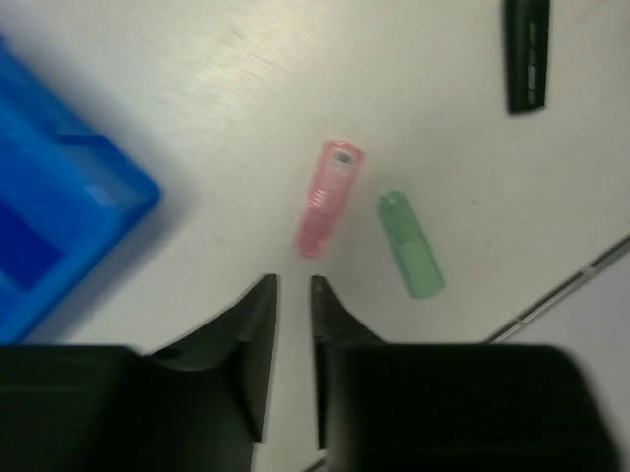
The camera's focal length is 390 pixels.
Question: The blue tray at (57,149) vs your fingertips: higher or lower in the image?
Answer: higher

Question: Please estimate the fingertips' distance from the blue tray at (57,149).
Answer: 5.3 inches

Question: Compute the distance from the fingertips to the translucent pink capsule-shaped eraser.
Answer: 5.4 inches

